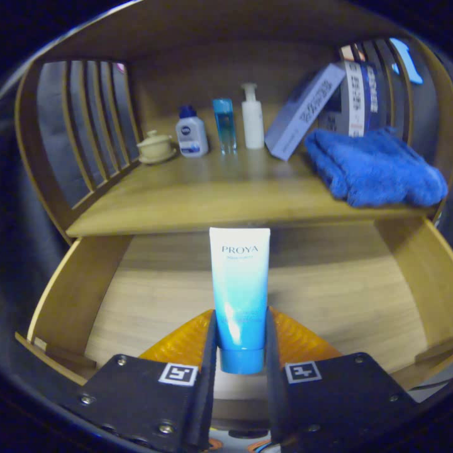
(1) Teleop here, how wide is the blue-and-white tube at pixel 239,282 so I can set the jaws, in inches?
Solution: Something like 1.3 inches.
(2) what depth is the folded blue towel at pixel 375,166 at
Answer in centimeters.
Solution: That's 18.0 centimeters.
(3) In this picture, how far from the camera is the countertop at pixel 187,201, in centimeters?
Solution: Roughly 25.4 centimeters from the viewpoint.
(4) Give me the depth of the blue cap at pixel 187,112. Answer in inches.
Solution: 13.1 inches from the camera.
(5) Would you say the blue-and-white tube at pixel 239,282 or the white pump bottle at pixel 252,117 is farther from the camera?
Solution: That's the white pump bottle.
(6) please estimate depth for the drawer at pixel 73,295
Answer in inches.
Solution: Roughly 8.1 inches from the viewpoint.
